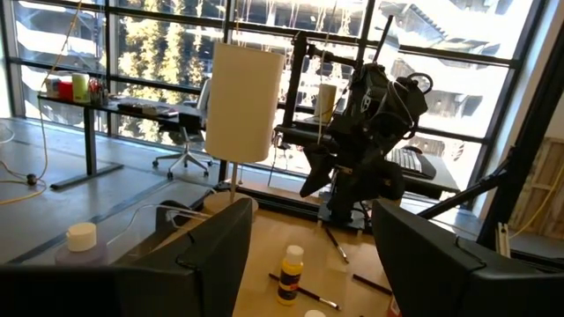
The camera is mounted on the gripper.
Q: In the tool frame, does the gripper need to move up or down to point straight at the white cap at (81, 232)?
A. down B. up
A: A.
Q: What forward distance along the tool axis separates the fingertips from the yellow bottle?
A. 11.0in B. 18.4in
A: A.
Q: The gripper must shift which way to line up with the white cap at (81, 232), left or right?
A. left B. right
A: A.
